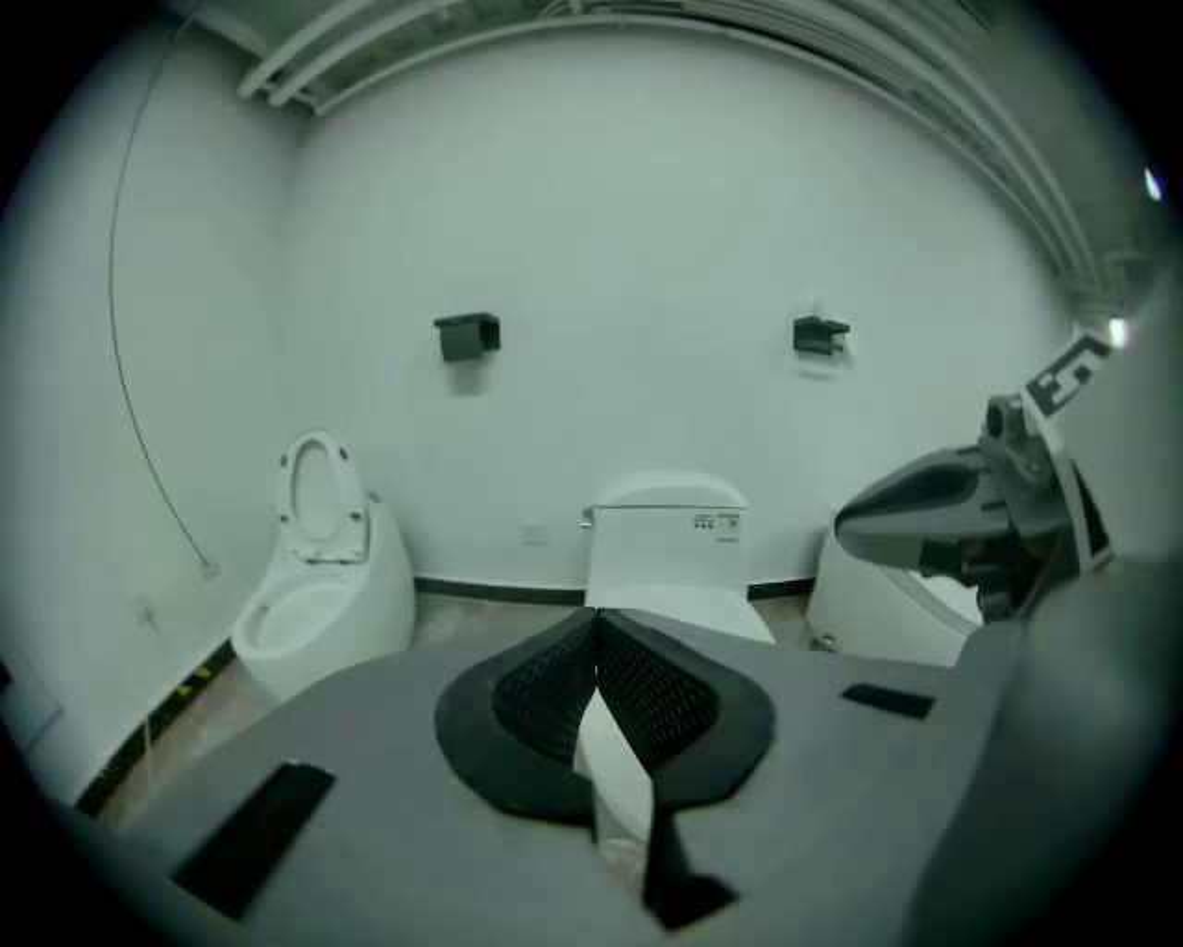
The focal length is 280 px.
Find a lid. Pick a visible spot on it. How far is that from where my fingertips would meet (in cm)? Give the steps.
Where the fingertips would meet: pixel (612, 600), depth: about 11.0 cm
Lid: pixel (647, 489), depth: about 64.3 cm
Ahead = object depth - fingertip depth = 64.3 - 11.0 = 53.3 cm
Right of the fingertips: about 11.9 cm
Down from the fingertips: about -1.3 cm
Straight-line distance = sqrt(ahead^2 + right^2 + down^2) = sqrt(53.3^2 + 11.9^2 + (-1.3)^2) = 54.6 cm
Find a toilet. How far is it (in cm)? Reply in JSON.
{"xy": [342, 570], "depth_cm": 66.0}
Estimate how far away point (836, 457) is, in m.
0.91
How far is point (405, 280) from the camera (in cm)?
74.7
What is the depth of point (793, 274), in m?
0.71
